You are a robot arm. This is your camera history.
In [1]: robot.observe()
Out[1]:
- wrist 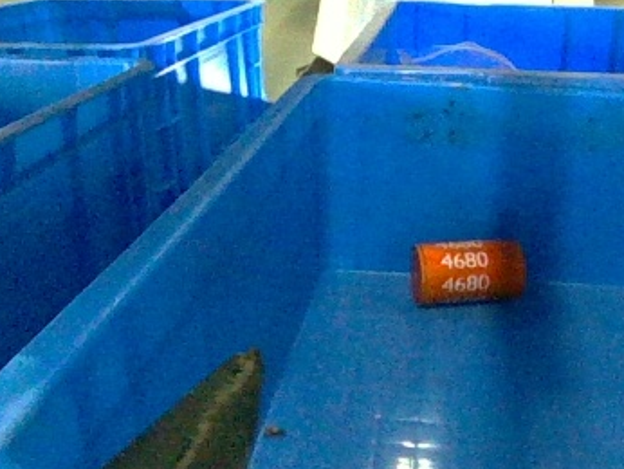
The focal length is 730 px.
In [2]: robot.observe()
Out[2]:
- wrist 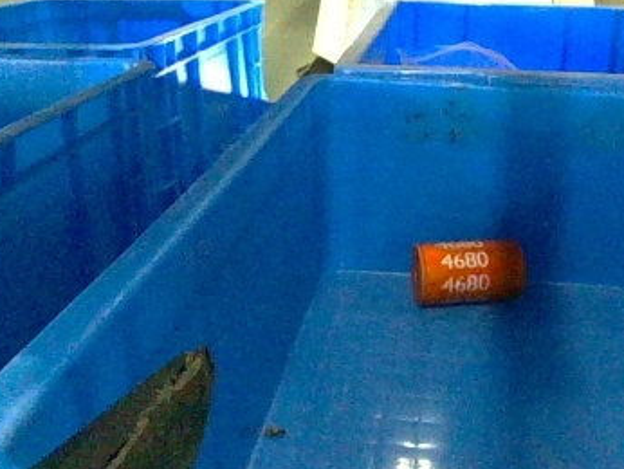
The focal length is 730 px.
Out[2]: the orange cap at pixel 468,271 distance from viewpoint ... 52.6 cm
